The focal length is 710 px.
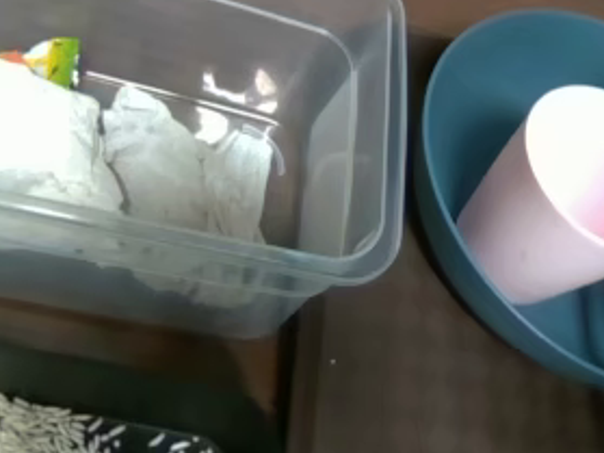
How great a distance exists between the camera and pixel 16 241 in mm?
216

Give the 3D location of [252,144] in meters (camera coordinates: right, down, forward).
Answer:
(-0.019, -0.031, 0.267)

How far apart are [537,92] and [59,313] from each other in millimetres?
280

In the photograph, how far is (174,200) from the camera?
11.02 inches

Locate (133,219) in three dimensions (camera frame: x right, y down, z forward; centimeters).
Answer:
(-4.8, -0.2, 19.9)

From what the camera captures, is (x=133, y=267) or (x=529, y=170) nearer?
(x=133, y=267)

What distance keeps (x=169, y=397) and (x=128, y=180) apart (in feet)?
0.294

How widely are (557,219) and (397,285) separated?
0.087 metres

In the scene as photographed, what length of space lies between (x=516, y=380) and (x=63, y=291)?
0.201m

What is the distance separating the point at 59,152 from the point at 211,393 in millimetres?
107

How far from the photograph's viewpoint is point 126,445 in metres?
0.257

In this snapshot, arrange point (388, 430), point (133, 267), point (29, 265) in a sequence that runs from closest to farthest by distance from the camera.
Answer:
point (133, 267) → point (29, 265) → point (388, 430)

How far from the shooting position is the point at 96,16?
29.7 centimetres

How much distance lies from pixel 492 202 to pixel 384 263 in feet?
0.318

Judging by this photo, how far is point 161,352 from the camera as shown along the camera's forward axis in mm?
280

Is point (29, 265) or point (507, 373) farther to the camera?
point (507, 373)

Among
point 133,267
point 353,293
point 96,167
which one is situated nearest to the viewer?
point 133,267

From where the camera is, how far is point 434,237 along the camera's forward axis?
1.006 feet

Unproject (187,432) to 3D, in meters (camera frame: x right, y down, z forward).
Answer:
(-0.043, 0.077, 0.265)

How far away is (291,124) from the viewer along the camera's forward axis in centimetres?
33.7

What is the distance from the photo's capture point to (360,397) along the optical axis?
0.967ft

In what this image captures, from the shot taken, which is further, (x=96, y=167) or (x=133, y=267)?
(x=96, y=167)

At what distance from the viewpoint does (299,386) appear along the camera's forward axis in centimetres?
28.6
